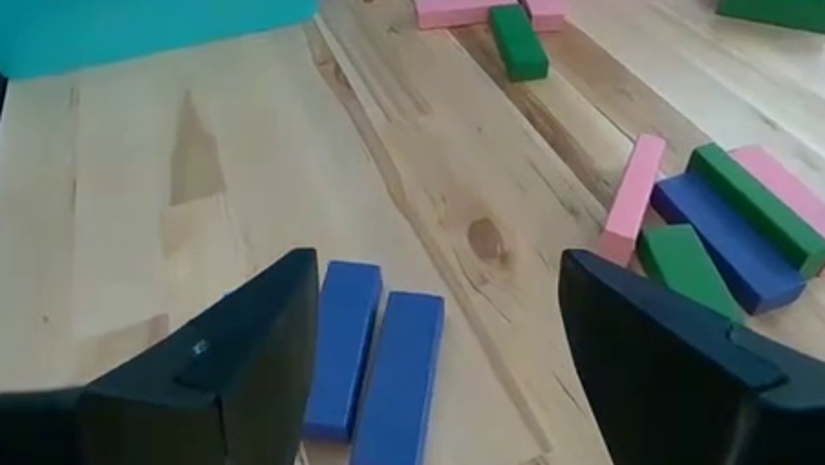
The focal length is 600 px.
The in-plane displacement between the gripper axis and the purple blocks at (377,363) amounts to 1.9 cm to the left and 9.9 cm down.
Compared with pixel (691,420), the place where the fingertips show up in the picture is higher.
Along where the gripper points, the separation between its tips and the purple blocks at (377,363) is 9.8 cm.
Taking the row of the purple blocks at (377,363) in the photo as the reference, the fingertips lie above it.
